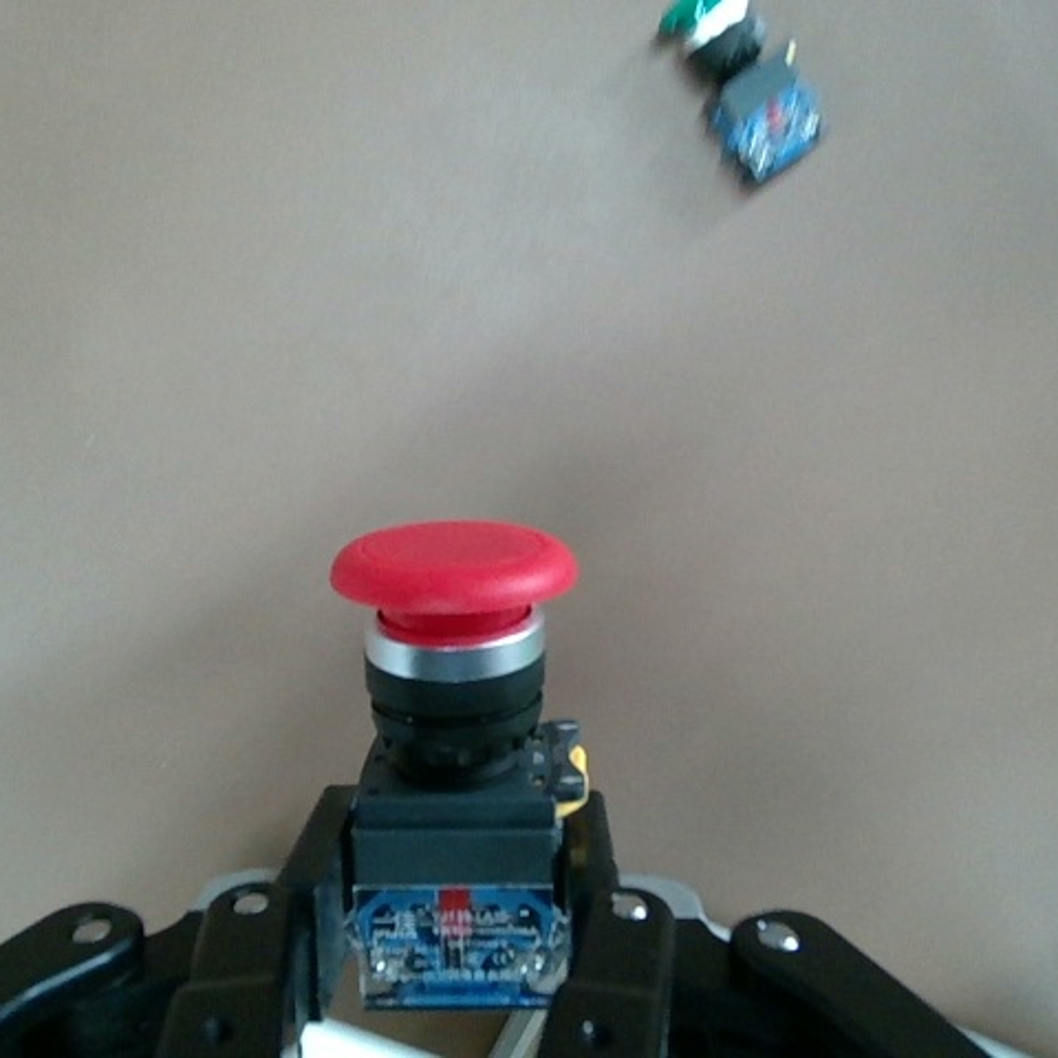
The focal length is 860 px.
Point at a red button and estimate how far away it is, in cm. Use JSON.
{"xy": [446, 583], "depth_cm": 12.8}
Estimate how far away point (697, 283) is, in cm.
38.6
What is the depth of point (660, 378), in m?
0.395
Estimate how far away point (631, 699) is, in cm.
43.0
